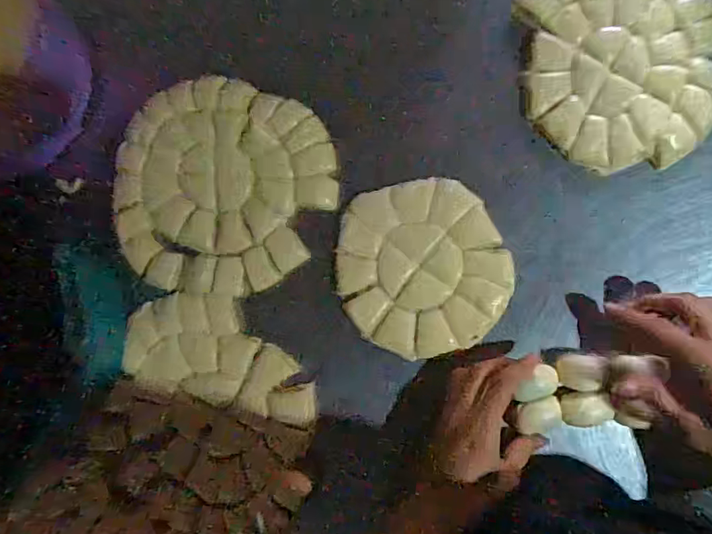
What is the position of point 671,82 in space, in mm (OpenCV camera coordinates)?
(286, -168, 461)

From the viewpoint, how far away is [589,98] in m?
0.475

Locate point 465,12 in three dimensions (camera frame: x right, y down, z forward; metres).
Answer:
(0.107, -0.249, 0.502)

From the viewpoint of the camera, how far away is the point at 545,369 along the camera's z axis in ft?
1.567

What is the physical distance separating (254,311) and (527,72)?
1.178 ft

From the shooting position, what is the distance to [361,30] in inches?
20.34

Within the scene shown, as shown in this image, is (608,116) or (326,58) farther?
(326,58)

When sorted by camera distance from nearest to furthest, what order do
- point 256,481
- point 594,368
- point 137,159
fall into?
point 594,368, point 256,481, point 137,159

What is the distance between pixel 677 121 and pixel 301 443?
467 mm

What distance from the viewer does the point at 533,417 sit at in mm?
473

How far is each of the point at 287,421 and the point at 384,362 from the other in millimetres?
116

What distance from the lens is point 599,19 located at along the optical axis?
1.564ft

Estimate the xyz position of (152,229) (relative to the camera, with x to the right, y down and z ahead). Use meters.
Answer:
(-0.226, -0.042, 0.578)

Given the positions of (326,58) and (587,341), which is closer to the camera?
(587,341)

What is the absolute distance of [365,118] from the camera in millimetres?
526

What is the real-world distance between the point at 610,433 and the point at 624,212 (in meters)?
0.204

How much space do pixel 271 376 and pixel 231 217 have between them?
171 mm

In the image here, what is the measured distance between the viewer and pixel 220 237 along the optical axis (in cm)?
55.1

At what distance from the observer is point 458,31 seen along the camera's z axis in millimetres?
504

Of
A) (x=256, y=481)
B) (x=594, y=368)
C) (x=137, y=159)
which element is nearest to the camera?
(x=594, y=368)

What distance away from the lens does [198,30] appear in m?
0.527

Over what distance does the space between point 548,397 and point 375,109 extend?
327 millimetres

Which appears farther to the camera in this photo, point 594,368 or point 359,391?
point 359,391
